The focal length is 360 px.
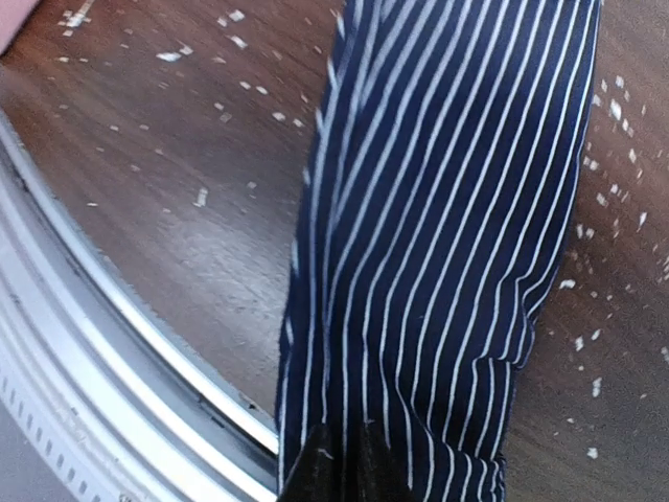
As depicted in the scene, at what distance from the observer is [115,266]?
0.139m

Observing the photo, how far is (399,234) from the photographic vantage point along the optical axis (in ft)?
0.392

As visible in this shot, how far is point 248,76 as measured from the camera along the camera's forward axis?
131mm

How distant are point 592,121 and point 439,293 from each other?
0.306ft

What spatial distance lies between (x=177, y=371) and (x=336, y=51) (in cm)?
15.6

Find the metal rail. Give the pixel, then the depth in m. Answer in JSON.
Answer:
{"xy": [105, 345], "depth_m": 0.141}

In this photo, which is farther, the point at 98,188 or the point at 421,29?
the point at 98,188

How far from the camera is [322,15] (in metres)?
0.126

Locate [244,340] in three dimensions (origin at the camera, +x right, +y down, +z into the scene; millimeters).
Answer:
(-36, 35, 130)

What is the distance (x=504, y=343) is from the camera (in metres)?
0.113

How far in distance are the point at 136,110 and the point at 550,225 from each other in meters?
0.182

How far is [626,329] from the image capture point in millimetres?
107

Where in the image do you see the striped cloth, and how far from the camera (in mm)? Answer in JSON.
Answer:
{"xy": [450, 209], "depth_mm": 117}

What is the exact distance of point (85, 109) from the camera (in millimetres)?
145

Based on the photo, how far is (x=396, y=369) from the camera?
0.119m

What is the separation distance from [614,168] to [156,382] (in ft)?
0.709

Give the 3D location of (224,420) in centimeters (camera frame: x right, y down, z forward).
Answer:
(-5.3, 7.9, 14.4)

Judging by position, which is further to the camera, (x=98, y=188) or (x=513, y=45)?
(x=98, y=188)
